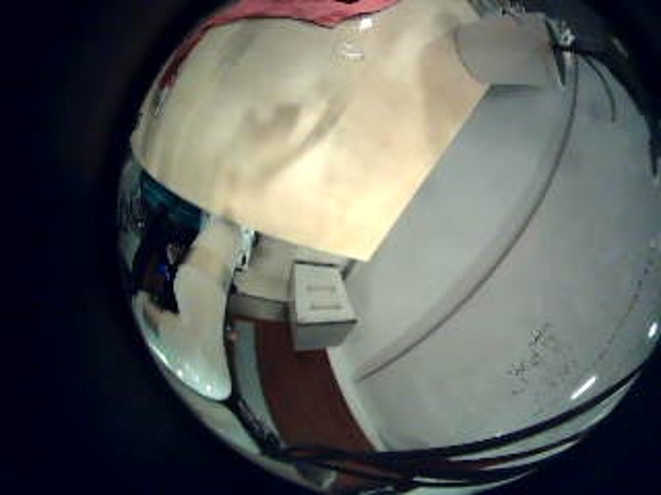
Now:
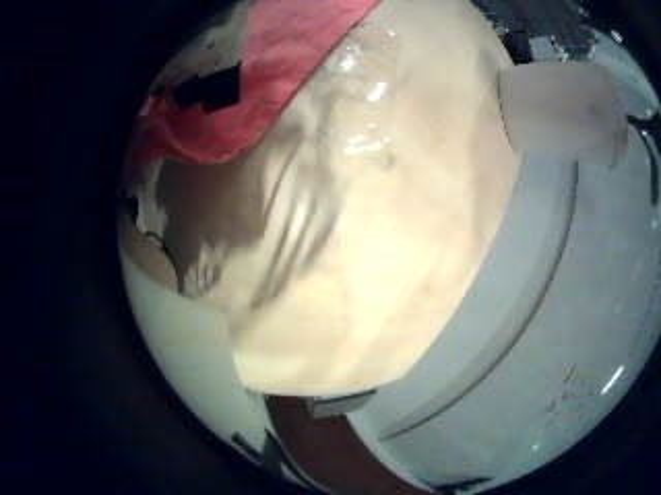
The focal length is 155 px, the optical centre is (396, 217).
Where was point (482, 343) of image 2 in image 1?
[456, 278]
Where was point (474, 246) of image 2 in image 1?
[429, 133]
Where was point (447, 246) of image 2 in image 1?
[400, 117]
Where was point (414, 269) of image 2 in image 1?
[374, 121]
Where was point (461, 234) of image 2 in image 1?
[414, 114]
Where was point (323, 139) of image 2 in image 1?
[333, 48]
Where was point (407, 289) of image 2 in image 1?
[369, 136]
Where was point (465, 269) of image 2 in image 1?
[422, 150]
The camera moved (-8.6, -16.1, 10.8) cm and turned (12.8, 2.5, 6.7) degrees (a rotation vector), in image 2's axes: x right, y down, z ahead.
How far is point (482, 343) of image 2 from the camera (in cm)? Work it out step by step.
In image 1: (456, 278)
Lens distortion: too large to triangulate
Estimated depth ≈ 50.6 cm
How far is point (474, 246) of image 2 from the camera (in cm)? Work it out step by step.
In image 1: (429, 133)
Lens distortion: too large to triangulate
Estimated depth ≈ 22.9 cm
